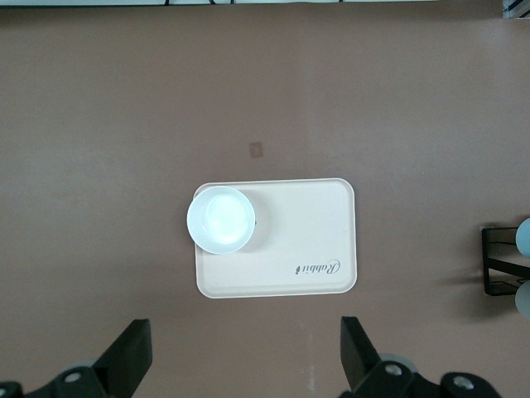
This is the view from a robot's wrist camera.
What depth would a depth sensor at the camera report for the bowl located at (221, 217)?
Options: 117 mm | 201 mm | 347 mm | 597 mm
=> 597 mm
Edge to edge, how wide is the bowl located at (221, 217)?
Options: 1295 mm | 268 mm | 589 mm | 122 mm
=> 122 mm
